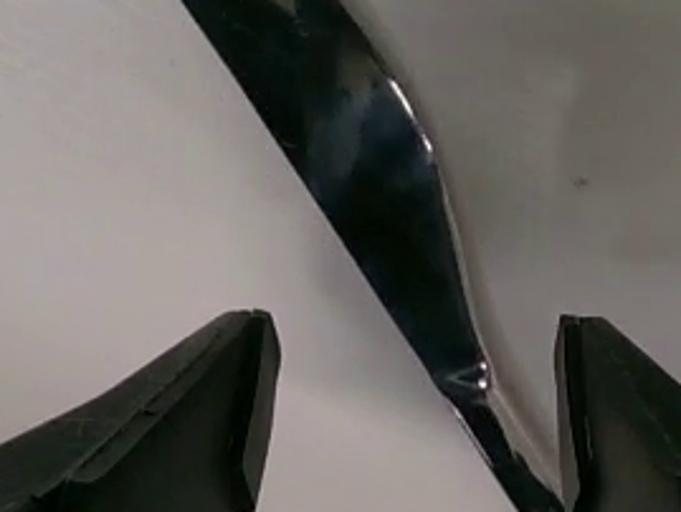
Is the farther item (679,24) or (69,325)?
(69,325)

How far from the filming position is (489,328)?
17.2cm

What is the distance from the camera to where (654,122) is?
138 mm

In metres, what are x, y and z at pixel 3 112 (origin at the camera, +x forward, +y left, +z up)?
(0.160, 0.052, 0.023)

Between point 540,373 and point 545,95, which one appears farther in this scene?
point 540,373

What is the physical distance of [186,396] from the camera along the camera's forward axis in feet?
0.37

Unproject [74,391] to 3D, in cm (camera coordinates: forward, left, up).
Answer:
(20.7, 5.3, -2.7)

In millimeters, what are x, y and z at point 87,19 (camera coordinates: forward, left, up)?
(145, 36, 34)

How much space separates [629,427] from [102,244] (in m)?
0.11

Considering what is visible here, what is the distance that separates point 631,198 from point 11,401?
0.443 feet

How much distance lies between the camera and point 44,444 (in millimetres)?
98

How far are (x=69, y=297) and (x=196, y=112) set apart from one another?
0.05 metres

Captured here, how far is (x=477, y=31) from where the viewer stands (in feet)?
0.44

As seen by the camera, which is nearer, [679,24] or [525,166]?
[679,24]

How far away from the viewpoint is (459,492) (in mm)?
207

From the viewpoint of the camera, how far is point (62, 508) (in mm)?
82

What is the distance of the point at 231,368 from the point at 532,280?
0.180 feet

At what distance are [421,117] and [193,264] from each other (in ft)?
0.17

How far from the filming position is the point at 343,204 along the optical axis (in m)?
0.16

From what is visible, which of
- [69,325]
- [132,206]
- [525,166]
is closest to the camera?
[525,166]

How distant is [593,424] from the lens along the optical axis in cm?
12.0

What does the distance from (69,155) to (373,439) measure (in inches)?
3.18

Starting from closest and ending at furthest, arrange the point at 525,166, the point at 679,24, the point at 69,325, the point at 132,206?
the point at 679,24 < the point at 525,166 < the point at 132,206 < the point at 69,325
